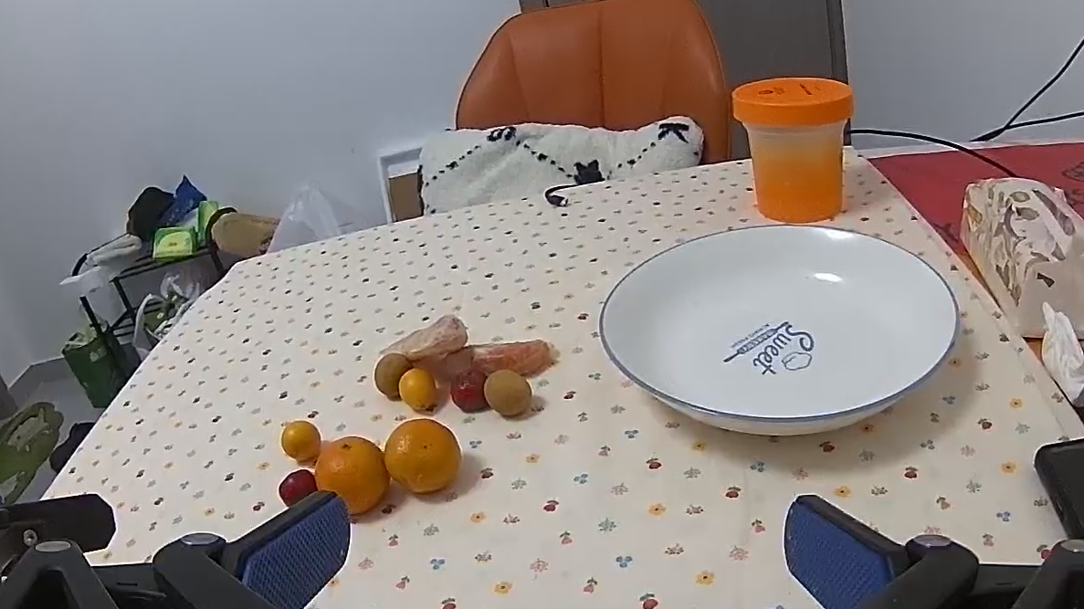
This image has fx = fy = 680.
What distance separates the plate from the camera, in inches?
The plate sits about 12 inches away.
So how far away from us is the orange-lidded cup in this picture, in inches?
Approximately 20 inches.
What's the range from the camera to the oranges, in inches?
Estimated at 13 inches.
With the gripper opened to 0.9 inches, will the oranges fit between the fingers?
Nope.
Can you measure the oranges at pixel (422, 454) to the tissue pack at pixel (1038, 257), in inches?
Best guess: 15 inches.
